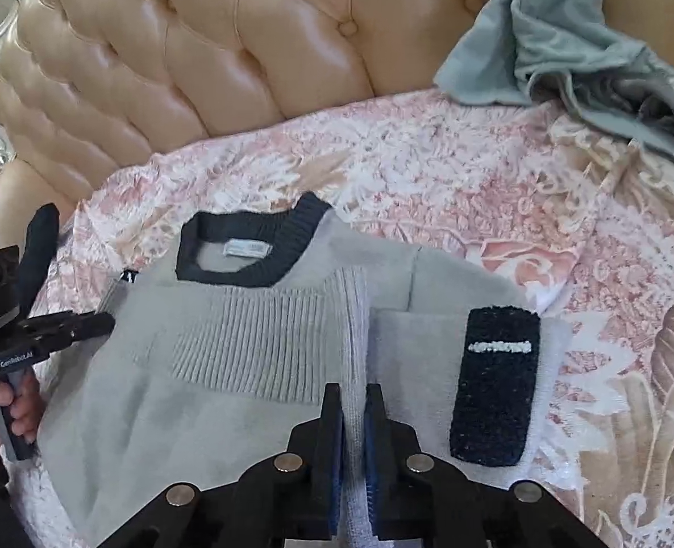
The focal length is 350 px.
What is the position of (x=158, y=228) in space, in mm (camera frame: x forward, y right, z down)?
(331, -187, -50)

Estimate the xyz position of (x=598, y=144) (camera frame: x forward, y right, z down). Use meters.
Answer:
(0.179, 0.177, -0.094)

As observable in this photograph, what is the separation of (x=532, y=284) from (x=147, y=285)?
0.854ft

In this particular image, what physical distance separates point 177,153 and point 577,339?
516 millimetres

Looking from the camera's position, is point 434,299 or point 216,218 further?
point 216,218

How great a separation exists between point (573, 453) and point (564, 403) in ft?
0.071

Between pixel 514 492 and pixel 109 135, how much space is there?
26.60 inches

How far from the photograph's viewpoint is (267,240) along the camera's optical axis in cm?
22.3

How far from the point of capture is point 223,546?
4.7cm

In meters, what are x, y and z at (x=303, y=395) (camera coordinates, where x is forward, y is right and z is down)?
(0.144, -0.015, 0.052)

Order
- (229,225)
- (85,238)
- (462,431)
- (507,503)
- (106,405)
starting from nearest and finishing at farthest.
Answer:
1. (507,503)
2. (462,431)
3. (106,405)
4. (229,225)
5. (85,238)

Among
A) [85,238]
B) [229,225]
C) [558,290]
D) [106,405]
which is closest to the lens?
[558,290]

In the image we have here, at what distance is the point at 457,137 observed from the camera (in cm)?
22.8

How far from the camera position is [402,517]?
0.060 metres

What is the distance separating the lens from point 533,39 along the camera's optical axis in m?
0.202

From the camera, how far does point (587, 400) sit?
10.8cm

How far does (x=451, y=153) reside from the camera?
0.717 ft

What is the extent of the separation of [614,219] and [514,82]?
16.4cm

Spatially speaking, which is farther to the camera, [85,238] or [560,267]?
[85,238]

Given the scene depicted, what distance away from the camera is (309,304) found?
16.6 cm

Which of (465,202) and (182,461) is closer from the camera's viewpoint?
(182,461)

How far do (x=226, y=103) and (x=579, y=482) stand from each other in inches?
19.73

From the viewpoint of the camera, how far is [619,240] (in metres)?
0.140
